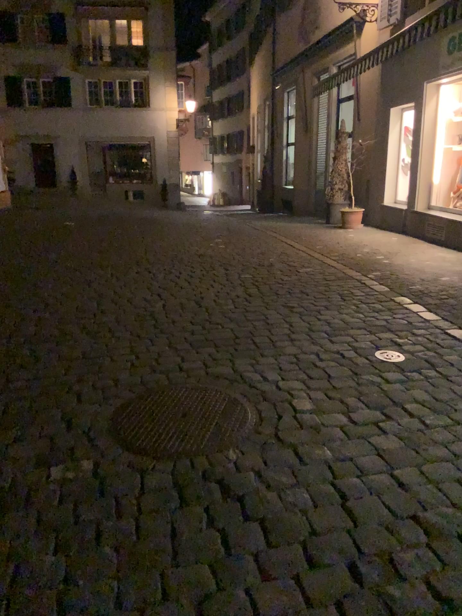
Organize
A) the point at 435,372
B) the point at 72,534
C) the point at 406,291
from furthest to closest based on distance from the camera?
the point at 406,291 > the point at 435,372 > the point at 72,534

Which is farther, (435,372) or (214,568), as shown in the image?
(435,372)

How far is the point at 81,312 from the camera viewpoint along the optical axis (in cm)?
427

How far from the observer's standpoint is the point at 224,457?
222 centimetres

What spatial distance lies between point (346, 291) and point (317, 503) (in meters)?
3.23

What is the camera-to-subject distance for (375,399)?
9.22ft

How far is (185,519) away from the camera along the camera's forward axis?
1.88 m

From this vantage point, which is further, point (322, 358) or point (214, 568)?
point (322, 358)

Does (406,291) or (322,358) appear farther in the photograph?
(406,291)

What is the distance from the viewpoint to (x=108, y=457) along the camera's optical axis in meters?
2.23

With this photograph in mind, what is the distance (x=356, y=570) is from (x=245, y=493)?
0.50 metres

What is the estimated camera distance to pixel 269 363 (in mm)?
3252

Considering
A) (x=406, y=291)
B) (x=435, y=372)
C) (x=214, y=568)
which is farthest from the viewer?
(x=406, y=291)

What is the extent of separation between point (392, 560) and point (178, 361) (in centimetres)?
186

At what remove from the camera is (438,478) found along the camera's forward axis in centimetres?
210

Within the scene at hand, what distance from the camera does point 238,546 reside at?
5.78 feet

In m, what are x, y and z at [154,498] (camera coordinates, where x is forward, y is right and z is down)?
(1.98, -0.30, 0.77)

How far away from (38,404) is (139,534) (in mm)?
1155

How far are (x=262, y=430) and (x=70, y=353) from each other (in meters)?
1.55

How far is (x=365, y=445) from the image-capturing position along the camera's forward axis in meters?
2.35

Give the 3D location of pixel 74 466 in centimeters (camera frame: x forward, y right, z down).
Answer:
(215, -66, 70)

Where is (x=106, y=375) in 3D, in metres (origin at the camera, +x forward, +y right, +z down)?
(3.05, -0.74, 0.44)

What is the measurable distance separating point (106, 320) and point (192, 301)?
0.89 meters
